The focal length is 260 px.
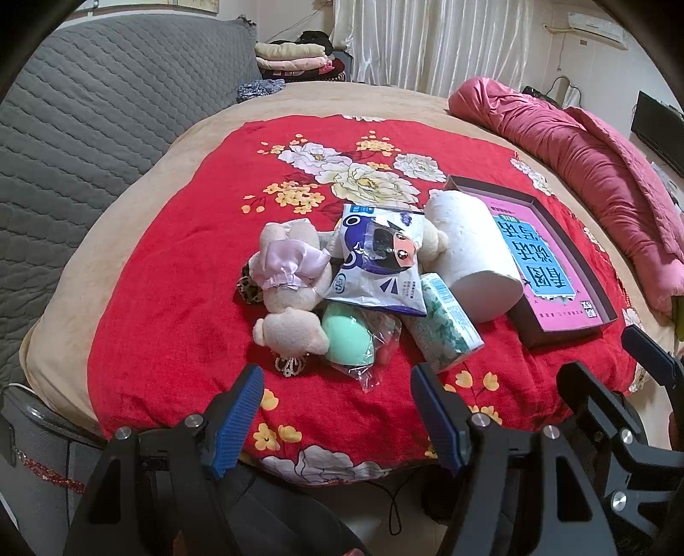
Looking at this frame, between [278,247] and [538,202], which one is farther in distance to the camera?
[538,202]

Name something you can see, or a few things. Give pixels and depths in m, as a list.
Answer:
- beige plush toy [291, 282]: 0.191 m
- white paper roll [470, 257]: 0.204 m
- red flowered cloth [171, 265]: 0.263 m
- green sponge egg [346, 338]: 0.195 m
- white-and-blue pouch [381, 265]: 0.189 m
- tissue pack [445, 325]: 0.191 m

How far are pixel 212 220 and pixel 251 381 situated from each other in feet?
0.974

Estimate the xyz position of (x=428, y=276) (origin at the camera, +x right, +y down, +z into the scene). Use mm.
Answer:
(76, -18, 213)

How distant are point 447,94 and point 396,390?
3.129 metres

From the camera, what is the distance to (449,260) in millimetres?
218

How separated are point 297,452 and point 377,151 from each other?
553 millimetres

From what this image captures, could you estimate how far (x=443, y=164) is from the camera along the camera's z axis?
1.615 ft

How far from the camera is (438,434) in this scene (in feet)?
0.257

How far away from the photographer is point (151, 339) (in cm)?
20.5

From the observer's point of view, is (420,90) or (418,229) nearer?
(418,229)

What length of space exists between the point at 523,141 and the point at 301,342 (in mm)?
1172

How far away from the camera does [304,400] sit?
194 millimetres

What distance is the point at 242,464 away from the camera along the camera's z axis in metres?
0.188

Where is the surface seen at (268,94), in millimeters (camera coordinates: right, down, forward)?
(-368, -1064, 1023)

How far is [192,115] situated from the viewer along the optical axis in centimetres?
66.8

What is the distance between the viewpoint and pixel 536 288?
10.98 inches

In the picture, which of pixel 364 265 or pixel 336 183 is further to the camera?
pixel 336 183
